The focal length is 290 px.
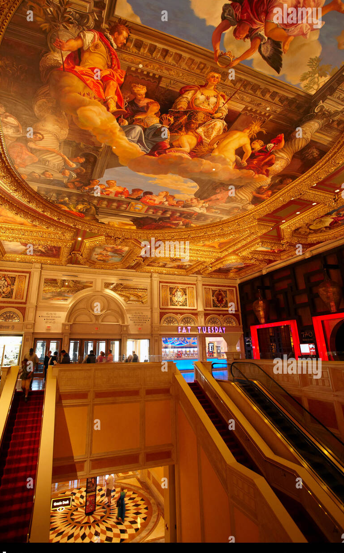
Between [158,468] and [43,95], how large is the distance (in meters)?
17.9

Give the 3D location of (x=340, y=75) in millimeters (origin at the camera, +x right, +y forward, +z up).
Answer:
(3679, 6392, 4384)

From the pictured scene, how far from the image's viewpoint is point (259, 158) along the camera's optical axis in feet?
29.2

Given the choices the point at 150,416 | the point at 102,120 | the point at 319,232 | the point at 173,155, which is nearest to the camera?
the point at 102,120

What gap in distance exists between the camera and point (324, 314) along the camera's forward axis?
15.1 meters

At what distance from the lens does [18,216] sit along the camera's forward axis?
12.0 meters

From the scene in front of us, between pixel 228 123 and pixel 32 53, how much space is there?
4649 millimetres

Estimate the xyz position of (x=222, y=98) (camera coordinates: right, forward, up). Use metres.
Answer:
(1.17, 6.76, 4.15)

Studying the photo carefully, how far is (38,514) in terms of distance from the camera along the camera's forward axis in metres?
5.58

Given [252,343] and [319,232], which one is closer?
[319,232]

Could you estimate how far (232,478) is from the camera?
7.20m

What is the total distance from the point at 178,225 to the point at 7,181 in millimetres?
7023

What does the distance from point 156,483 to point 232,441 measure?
9.86m

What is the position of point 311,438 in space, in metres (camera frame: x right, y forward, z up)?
(3.83, 8.20, -4.43)

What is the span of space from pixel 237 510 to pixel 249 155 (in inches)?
366

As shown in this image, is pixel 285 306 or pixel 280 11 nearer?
pixel 280 11

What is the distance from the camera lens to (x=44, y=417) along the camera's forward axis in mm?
8401

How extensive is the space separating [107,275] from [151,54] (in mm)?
13659

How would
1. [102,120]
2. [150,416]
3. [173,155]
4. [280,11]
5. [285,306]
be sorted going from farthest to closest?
[285,306] → [150,416] → [173,155] → [102,120] → [280,11]

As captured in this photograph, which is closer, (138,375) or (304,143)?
(304,143)

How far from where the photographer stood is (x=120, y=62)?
594 centimetres

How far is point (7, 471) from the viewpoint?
704 cm

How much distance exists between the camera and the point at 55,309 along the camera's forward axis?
16602mm
